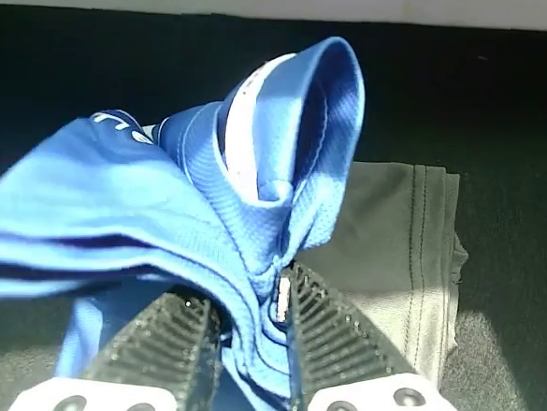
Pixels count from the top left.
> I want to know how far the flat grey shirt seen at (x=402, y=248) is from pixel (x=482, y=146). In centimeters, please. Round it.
11
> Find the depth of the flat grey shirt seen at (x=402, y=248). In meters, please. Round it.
0.27
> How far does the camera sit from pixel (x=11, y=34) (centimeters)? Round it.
28
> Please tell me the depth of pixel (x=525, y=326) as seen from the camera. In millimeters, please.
271
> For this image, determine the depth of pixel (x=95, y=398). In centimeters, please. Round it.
7
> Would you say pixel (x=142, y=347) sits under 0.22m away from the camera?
yes
